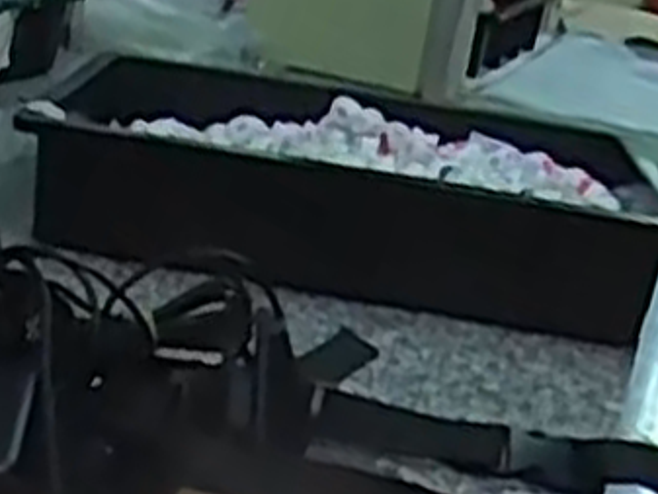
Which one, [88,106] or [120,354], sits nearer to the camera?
[120,354]

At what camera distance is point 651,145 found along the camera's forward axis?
190.1cm

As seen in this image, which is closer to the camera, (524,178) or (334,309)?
(334,309)

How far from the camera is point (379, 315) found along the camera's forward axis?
0.972m

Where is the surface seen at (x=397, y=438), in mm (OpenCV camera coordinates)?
(34, 98, 757)

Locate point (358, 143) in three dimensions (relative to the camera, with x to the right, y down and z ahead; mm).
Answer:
(21, -77, 1082)

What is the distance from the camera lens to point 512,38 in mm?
1984

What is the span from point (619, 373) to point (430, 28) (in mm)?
1037

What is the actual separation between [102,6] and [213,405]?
1190 millimetres

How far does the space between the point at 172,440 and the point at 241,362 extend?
7.3 centimetres

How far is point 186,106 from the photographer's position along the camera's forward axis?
1.243 meters

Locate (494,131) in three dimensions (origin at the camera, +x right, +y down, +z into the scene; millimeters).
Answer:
(140, -98, 1251)

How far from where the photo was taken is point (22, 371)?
2.084ft

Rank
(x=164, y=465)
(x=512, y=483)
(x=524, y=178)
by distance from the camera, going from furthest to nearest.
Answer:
1. (x=524, y=178)
2. (x=512, y=483)
3. (x=164, y=465)

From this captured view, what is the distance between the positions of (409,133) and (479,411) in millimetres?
310

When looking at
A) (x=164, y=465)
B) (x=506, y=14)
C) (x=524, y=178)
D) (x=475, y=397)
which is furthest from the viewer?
(x=506, y=14)

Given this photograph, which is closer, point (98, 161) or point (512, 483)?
point (512, 483)

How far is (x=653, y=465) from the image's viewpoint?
751 millimetres

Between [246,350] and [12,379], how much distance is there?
0.134 meters

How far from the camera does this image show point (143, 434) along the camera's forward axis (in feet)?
2.169

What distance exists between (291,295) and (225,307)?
263mm

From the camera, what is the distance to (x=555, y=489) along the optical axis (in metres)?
0.755

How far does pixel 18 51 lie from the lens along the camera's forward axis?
1.518m
